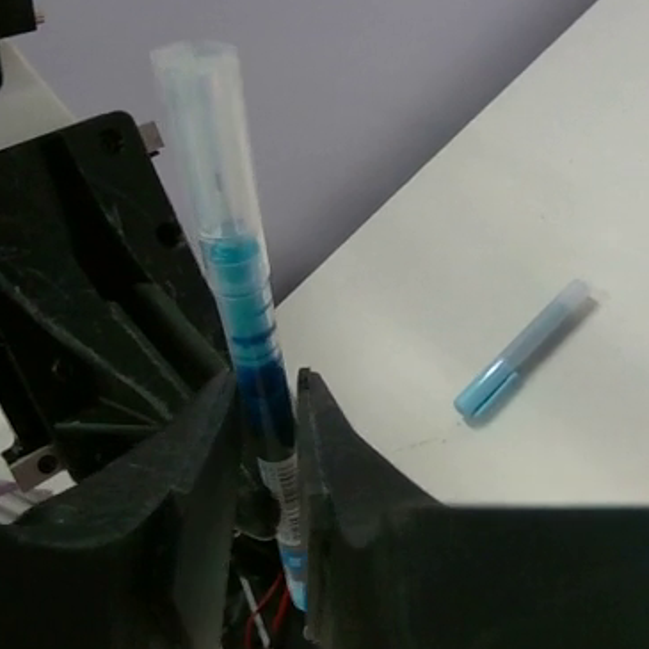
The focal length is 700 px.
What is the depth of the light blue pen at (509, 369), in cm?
46.7
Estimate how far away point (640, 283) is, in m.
0.448
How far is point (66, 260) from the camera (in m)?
0.181
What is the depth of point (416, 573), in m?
0.032
